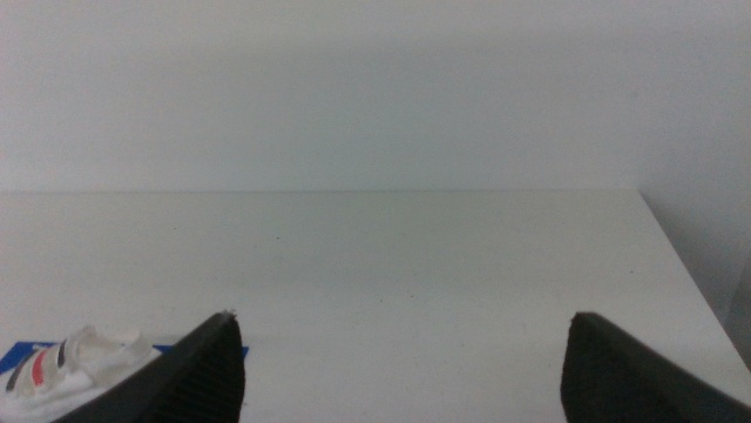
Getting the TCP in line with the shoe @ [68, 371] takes 9.0 inches left and 6.7 inches down.
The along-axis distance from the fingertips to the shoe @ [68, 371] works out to 8.6 inches.
